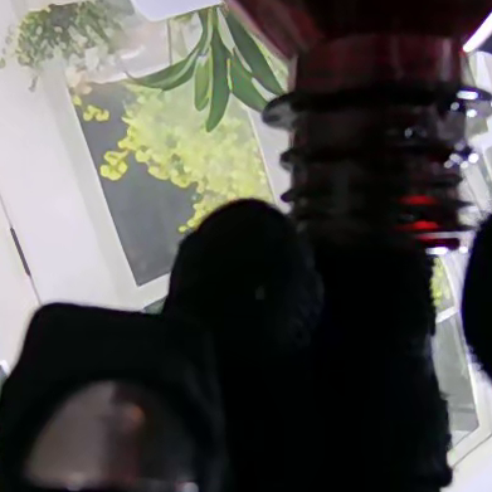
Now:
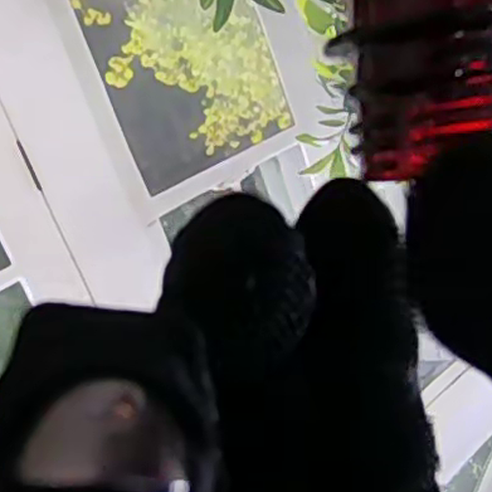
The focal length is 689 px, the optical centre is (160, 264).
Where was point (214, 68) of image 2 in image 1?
[205, 165]
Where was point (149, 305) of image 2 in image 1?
hidden
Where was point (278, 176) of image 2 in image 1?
hidden
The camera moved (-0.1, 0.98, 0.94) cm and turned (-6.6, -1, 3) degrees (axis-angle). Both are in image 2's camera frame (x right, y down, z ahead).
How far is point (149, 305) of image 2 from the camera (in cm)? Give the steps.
In image 1: hidden, so can't triangulate
Depth ~ 58.7 cm
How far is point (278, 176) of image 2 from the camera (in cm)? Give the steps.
In image 1: hidden, so can't triangulate
Depth ~ 68.4 cm
